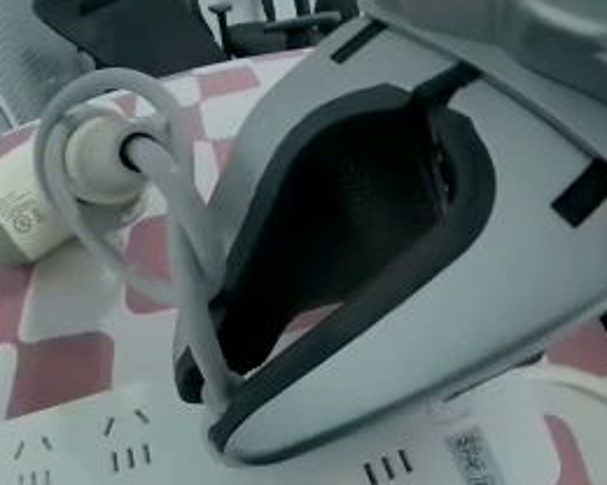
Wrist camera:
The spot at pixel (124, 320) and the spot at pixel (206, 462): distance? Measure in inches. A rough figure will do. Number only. 4
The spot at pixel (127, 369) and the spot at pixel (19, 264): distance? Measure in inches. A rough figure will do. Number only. 6
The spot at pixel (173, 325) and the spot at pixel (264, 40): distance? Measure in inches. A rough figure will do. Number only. 63
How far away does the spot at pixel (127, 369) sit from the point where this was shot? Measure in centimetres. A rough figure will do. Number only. 15
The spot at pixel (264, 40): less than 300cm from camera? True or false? true
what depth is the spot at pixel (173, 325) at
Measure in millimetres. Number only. 172
